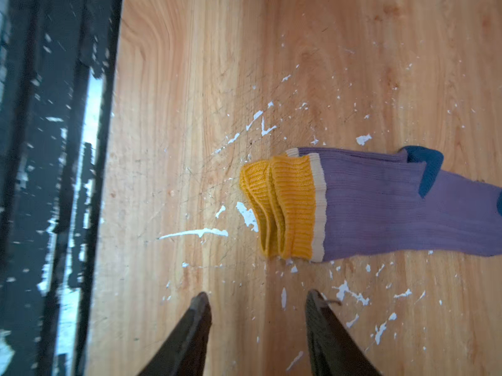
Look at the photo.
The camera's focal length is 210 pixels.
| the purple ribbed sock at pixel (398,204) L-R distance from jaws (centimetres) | right: 14.2 |
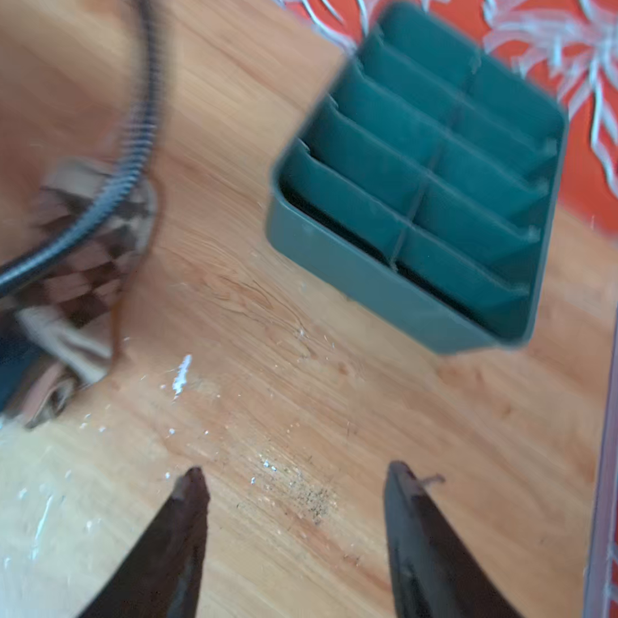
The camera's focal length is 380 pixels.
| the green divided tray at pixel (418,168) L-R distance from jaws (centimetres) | right: 11.4 |
